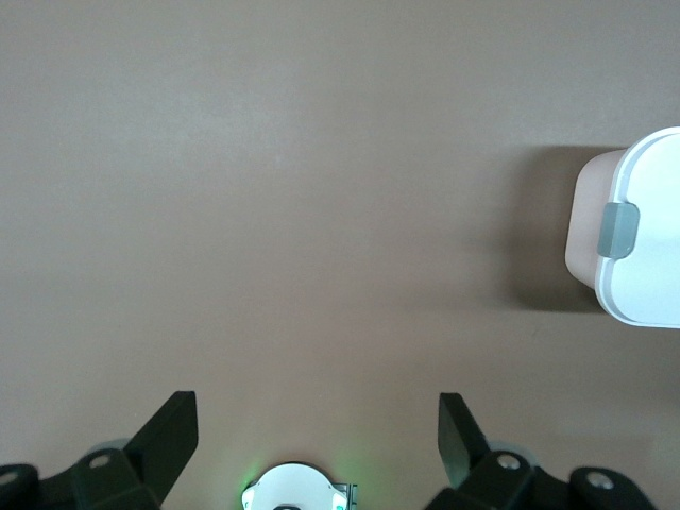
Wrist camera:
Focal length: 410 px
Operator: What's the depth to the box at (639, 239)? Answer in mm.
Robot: around 483 mm
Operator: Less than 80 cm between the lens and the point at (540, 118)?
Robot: yes
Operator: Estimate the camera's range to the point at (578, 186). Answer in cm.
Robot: around 60 cm
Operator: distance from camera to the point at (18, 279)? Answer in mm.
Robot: around 664 mm
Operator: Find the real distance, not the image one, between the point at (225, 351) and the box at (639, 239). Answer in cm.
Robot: around 61 cm
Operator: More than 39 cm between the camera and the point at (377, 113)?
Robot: yes
